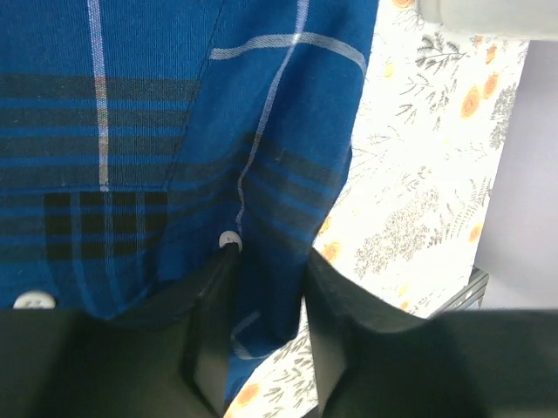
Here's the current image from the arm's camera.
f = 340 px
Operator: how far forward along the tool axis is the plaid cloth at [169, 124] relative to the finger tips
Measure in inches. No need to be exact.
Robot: Close to 1 in.
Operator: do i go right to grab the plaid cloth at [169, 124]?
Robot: No
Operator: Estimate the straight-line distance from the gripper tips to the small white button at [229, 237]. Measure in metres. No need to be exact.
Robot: 0.02 m in a straight line.
